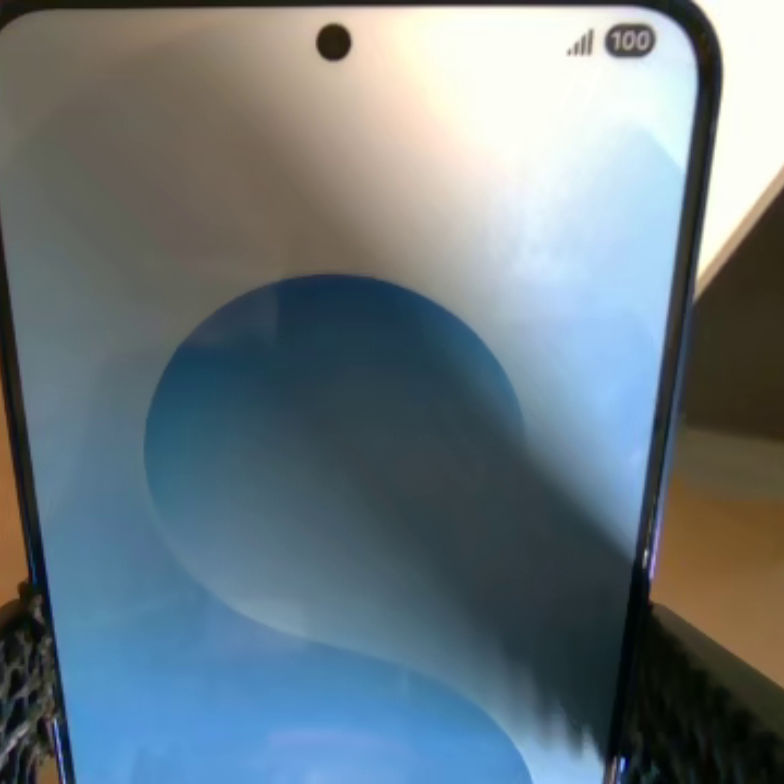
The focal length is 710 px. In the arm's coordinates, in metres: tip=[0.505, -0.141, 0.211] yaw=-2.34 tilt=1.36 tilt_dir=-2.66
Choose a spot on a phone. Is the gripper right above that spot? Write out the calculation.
Phone: at (340, 207)
Where the gripper would land: (335, 642)
Offset right in the picture ≈ 0.020 m
Offset up in the picture ≈ 0.053 m
Picture right, in the arm's axes = (cos(yaw), sin(yaw)) = (cos(-2.34), sin(-2.34)) = (-0.696, -0.718)
Picture up, in the arm's axes = (-sin(yaw), cos(yaw)) = (0.718, -0.696)
Move = offset right × picture right + offset up × picture up = 0.020 × (-0.696, -0.718) + 0.053 × (0.718, -0.696) = (0.024, -0.051) m
Target = tip + move = (0.505, -0.141) + (0.024, -0.051) = (0.529, -0.192) m
Length of the move = √(0.024² + (-0.051)²) = 0.056 m
Lined up (within 0.02 m)? 0.056 ≥ 0.02, so no
